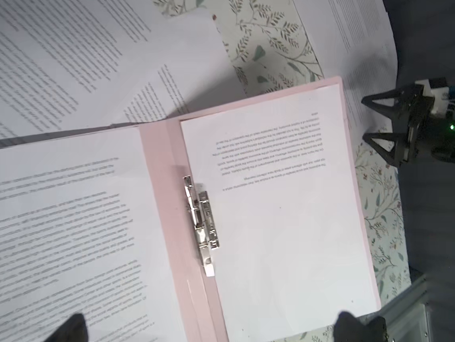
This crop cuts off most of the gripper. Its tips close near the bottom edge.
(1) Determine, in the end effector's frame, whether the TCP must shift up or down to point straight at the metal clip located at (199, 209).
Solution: Down.
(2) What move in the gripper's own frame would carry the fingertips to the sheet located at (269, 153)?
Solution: Right 8.4 cm, then down 5.1 cm, then forward 27.3 cm.
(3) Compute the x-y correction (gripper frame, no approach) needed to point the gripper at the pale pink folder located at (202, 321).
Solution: Left 0.6 cm, then down 24.1 cm.
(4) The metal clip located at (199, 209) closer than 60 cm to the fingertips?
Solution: Yes.
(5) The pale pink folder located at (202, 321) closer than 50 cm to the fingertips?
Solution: Yes.
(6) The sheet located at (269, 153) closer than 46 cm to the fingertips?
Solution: Yes.
